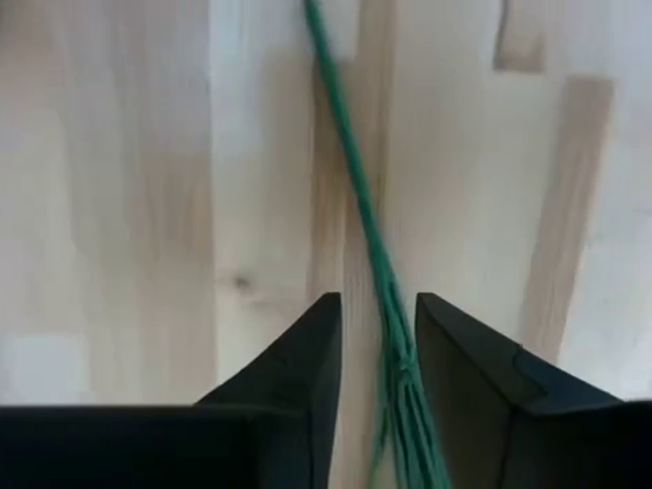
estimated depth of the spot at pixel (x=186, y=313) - 15.4 cm.
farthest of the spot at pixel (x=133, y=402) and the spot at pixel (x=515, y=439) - The spot at pixel (x=133, y=402).
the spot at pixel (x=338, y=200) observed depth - 14.6 cm.
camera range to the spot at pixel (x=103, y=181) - 14.0 cm.
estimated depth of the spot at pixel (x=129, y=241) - 14.6 cm.
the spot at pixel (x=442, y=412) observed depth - 8.6 cm.
